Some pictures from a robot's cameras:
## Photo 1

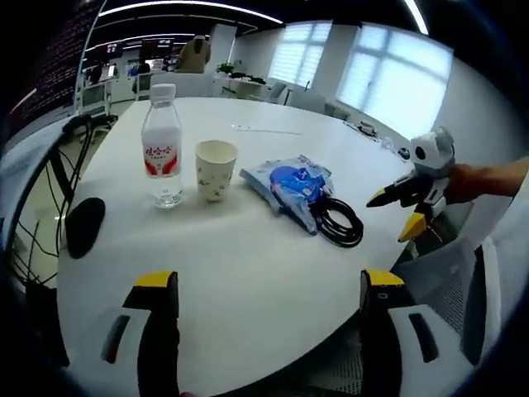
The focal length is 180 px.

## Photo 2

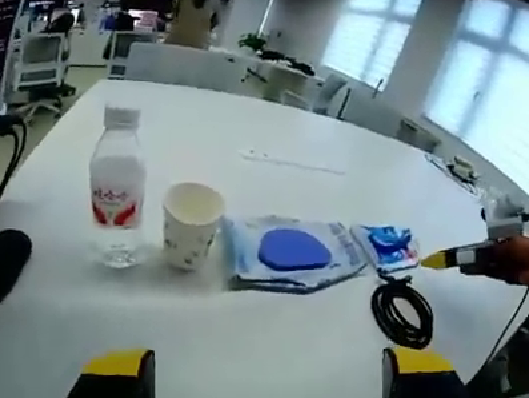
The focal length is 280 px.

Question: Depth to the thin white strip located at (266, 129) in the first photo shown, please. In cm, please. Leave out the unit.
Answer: 61.6

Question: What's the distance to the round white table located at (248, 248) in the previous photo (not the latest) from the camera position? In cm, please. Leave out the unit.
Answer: 22.2

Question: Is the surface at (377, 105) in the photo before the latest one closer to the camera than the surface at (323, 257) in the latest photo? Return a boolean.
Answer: False

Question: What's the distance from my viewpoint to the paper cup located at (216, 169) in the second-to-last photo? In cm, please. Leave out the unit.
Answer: 22.3

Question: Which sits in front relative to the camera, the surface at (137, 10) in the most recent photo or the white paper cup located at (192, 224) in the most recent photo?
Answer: white paper cup located at (192, 224) in the most recent photo

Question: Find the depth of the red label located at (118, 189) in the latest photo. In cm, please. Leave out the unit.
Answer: 22.1

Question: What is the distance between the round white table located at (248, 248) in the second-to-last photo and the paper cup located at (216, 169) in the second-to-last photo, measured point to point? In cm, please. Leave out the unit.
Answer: 11.2

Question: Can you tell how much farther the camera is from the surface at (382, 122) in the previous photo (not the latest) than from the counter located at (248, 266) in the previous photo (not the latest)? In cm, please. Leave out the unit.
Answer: 186.0

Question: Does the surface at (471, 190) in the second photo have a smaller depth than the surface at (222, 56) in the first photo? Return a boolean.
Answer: True

